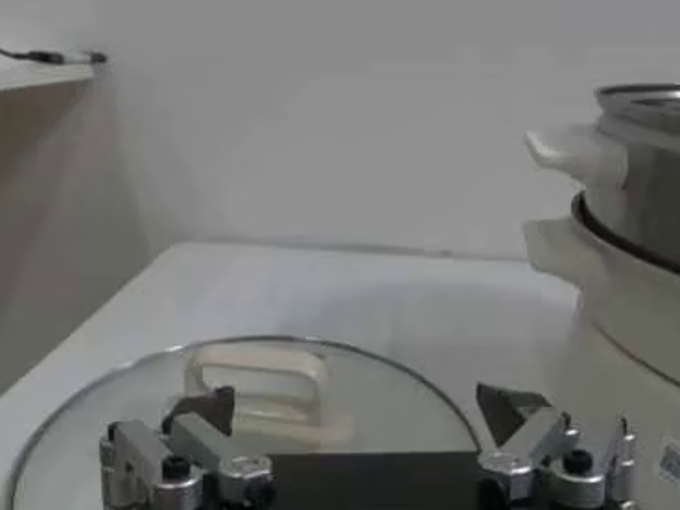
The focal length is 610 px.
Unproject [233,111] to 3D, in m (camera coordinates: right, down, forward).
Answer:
(-0.127, -0.170, 0.714)

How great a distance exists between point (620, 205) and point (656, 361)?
82mm

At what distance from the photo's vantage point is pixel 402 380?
0.46 m

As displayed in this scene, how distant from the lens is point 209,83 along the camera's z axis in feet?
2.32

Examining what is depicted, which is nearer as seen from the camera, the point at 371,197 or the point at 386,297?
the point at 386,297

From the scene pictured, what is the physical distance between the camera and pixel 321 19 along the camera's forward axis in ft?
2.18

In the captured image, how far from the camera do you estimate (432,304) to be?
60.0 cm

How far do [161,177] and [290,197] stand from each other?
0.17m

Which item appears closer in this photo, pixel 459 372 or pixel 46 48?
pixel 459 372

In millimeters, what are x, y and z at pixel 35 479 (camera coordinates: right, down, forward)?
(-181, 133, 353)

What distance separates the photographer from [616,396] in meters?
0.34

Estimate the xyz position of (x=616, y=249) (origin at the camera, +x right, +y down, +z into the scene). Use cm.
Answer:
(14.3, -0.3, 31.6)

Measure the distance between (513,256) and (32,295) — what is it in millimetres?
653

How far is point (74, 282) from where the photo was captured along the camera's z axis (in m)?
0.82

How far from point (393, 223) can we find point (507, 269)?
0.14m

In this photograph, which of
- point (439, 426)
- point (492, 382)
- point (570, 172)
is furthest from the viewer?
point (492, 382)

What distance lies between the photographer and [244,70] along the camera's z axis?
69.7 cm

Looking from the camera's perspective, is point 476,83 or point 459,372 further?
point 476,83

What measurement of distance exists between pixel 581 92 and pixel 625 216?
38.1 cm

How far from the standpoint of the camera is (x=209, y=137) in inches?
28.69

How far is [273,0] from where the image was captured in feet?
2.18

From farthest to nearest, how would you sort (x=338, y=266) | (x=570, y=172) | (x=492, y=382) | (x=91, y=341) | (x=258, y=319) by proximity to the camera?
(x=338, y=266)
(x=258, y=319)
(x=91, y=341)
(x=492, y=382)
(x=570, y=172)

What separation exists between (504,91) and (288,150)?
0.25 m
